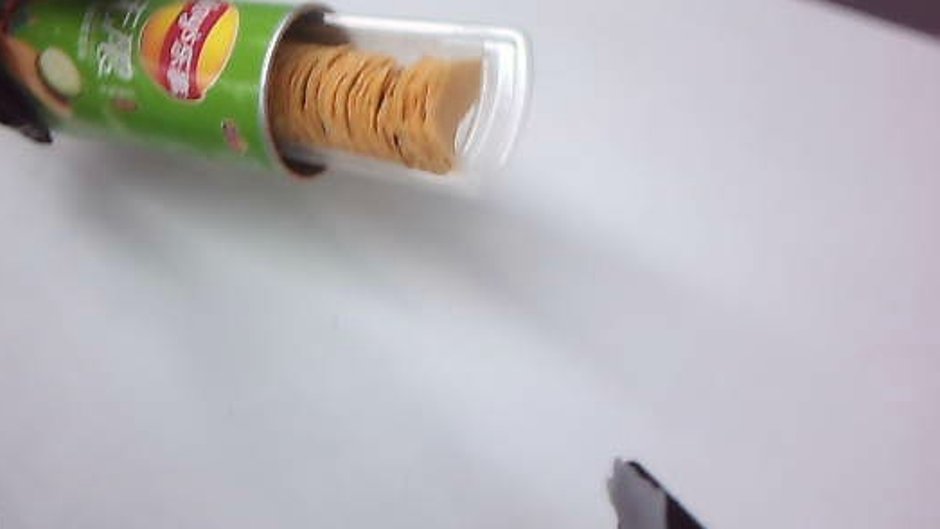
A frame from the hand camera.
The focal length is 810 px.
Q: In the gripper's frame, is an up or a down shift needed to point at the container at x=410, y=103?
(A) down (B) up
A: (A) down
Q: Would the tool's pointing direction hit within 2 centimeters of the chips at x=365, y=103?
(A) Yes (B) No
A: (B) No
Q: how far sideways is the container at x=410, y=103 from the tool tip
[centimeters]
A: Right 1.7 centimeters
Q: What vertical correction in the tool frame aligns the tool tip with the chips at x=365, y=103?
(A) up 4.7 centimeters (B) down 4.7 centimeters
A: (B) down 4.7 centimeters
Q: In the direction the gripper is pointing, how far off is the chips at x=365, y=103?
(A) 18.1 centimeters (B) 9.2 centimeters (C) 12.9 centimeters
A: (A) 18.1 centimeters
